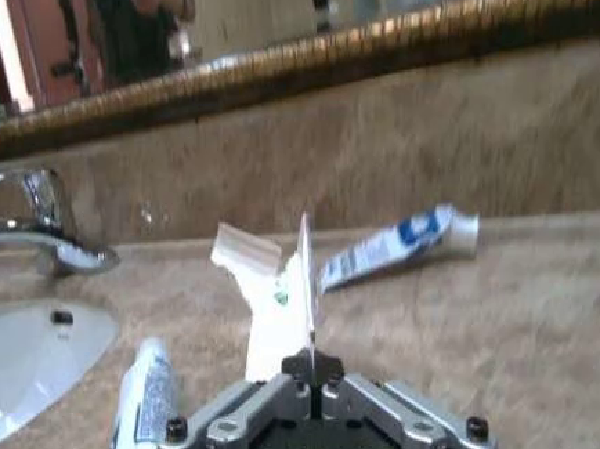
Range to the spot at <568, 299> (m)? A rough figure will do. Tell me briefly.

From where the picture was taken, the spot at <568, 299> is about 0.33 metres away.

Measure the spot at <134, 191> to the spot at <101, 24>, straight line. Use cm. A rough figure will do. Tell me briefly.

Between the spot at <134, 191> and the spot at <101, 24>, the distance is 106 centimetres.

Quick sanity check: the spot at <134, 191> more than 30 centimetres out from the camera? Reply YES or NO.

YES.

